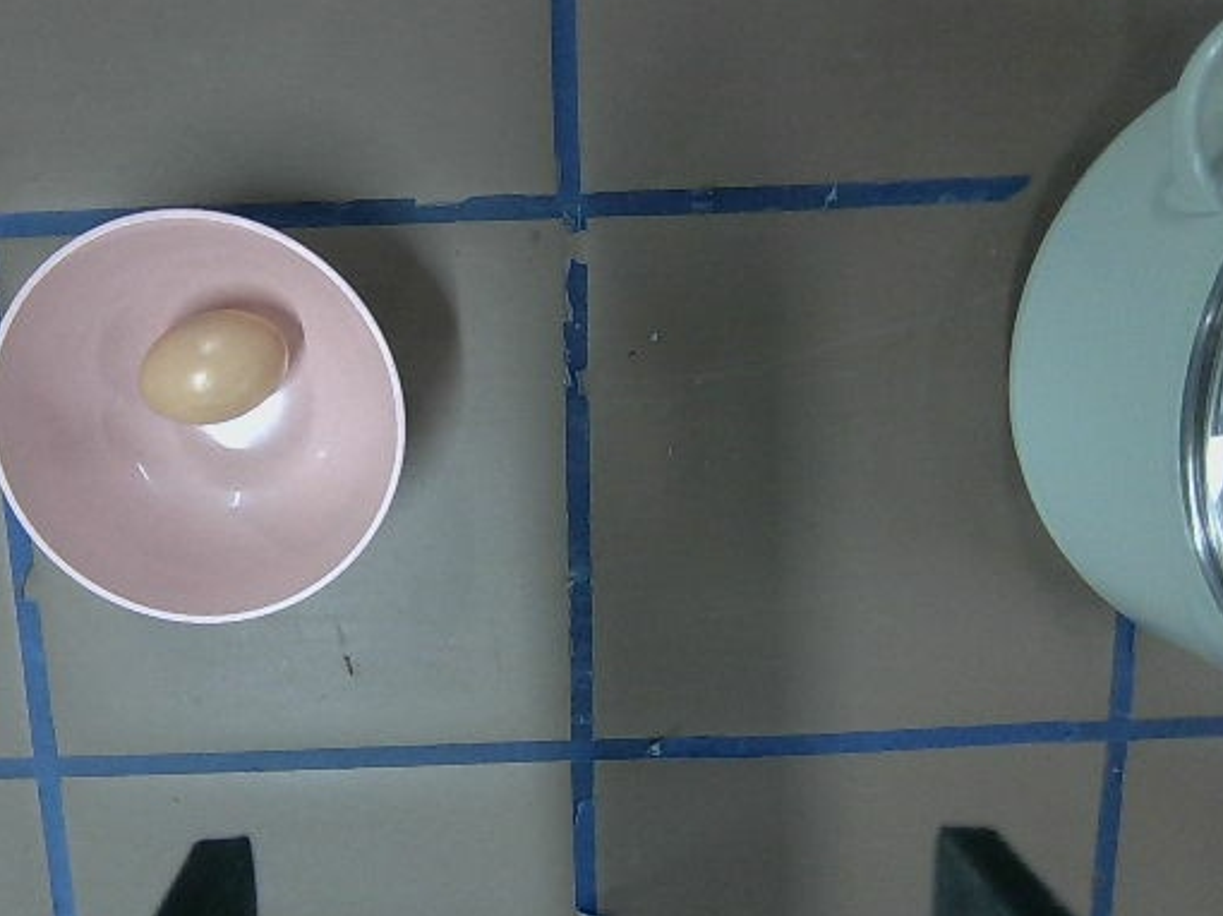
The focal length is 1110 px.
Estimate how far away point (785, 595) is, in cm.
48.0
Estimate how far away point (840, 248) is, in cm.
45.0
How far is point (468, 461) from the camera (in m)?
0.468
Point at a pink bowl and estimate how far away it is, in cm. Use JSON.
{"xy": [188, 521], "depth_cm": 45.1}
